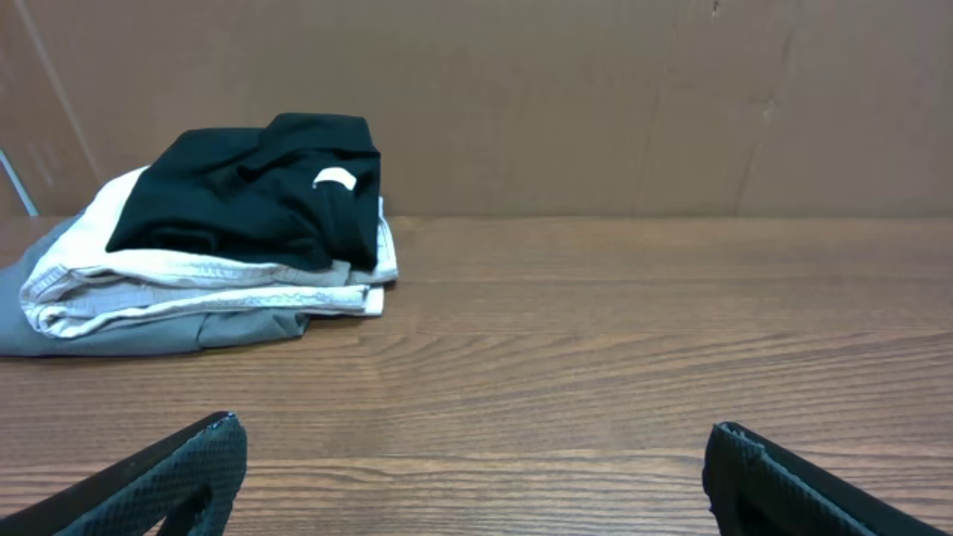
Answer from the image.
**Please report the distance between the lens and the black fabric at [227, 201]. Roughly is fine.**
roughly 40 cm

**Work out how far left or right the black fabric at [227, 201] is from the claw. Roughly is fine.**
left 21 cm

